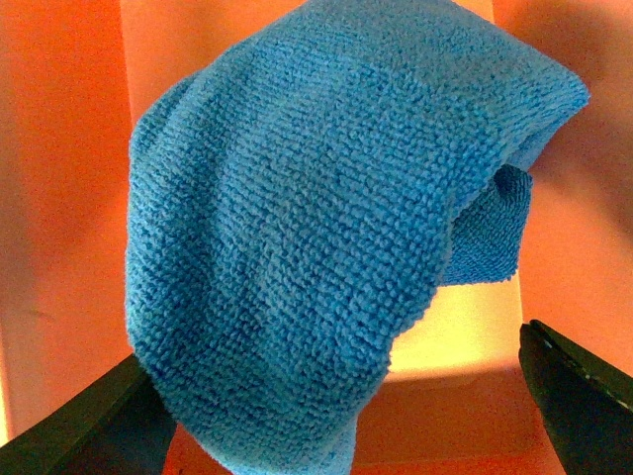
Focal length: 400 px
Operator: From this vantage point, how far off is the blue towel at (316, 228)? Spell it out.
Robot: Seven centimetres
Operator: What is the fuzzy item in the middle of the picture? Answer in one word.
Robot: Cloth
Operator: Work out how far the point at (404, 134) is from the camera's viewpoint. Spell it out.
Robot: Seven centimetres
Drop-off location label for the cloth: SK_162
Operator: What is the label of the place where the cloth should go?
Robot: SK_162
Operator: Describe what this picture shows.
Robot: A crumpled blue terry cloth is seen up close over an orange surface, with dark gripper fingers at the lower corners.
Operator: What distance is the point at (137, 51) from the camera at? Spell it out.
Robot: Twenty-four centimetres
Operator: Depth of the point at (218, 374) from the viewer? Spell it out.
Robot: Seven centimetres
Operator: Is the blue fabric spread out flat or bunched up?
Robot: Bunched up
